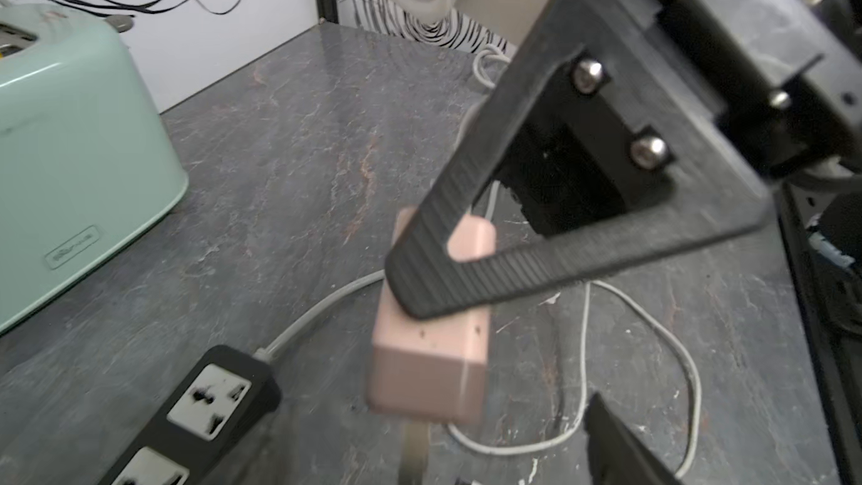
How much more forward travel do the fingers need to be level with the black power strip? 0.116 m
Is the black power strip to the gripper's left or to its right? Left
